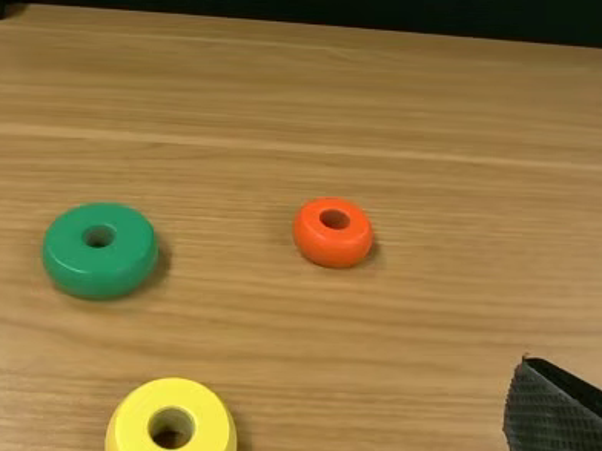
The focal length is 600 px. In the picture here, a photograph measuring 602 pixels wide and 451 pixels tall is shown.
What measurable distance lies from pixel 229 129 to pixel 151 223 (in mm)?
117

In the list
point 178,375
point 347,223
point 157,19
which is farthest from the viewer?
point 157,19

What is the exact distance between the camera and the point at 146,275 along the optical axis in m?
0.296

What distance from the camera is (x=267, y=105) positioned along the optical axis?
18.21 inches

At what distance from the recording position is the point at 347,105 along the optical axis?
48.1 centimetres

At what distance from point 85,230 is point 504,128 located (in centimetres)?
33.9

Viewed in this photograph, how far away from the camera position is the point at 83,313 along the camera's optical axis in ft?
0.924

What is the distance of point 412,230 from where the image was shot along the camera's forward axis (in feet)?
1.218

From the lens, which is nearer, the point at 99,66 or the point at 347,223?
the point at 347,223

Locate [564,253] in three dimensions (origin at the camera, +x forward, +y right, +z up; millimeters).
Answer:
(378, 154, -16)

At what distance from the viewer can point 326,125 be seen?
0.452m

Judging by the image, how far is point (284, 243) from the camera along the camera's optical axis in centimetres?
34.5

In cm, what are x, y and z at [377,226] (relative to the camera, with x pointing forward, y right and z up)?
(37.0, 4.4, 0.0)

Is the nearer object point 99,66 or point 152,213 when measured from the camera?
point 152,213

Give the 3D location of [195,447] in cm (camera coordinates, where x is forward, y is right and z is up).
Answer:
(22.1, -3.9, -8.1)

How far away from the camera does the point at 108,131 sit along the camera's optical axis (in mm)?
401

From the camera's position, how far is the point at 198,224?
34.4 cm

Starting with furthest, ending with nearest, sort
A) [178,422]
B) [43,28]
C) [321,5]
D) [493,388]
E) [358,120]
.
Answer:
[321,5] → [43,28] → [358,120] → [493,388] → [178,422]

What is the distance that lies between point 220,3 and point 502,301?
1.649 feet

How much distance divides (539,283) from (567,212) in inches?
3.15

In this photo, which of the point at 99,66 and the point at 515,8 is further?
the point at 515,8

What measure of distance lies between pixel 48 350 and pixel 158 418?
71 millimetres

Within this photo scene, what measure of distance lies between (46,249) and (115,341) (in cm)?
5.9
